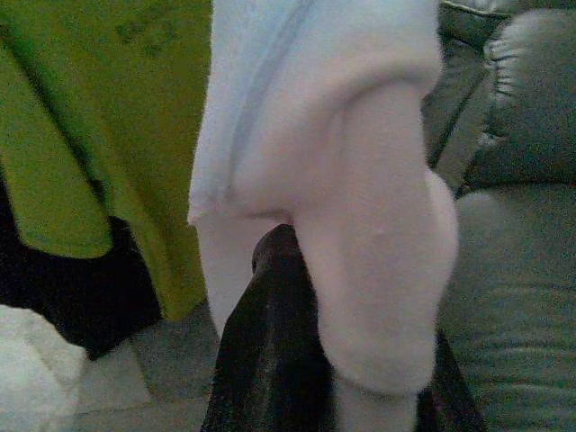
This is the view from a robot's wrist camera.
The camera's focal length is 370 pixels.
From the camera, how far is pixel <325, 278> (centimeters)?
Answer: 5.8
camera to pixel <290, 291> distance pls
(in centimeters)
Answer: 6.1
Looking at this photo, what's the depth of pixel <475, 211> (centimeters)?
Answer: 43.6
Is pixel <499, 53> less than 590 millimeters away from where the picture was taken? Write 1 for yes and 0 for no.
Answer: 1
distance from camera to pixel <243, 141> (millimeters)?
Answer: 60
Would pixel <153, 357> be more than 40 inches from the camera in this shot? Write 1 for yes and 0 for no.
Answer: 0
